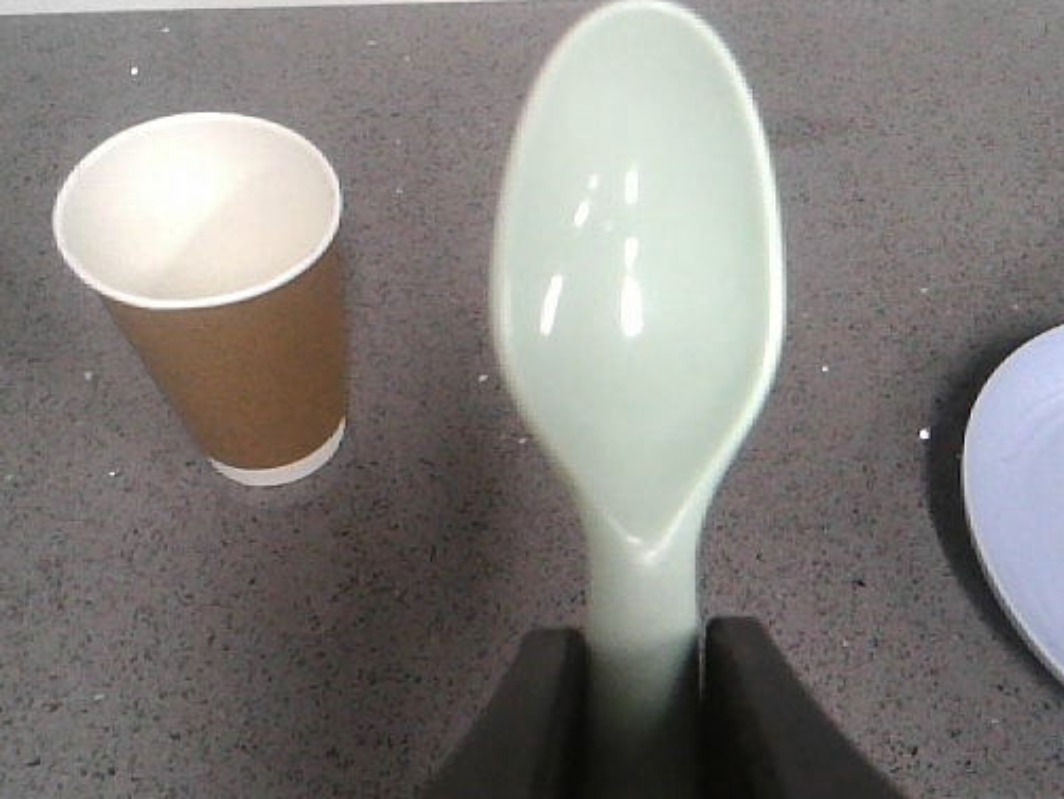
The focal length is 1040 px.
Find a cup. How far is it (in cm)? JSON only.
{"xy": [198, 221], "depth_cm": 37.9}
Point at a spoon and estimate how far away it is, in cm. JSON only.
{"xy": [634, 244], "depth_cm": 12.1}
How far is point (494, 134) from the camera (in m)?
0.566
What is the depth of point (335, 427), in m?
0.429
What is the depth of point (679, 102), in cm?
11.9
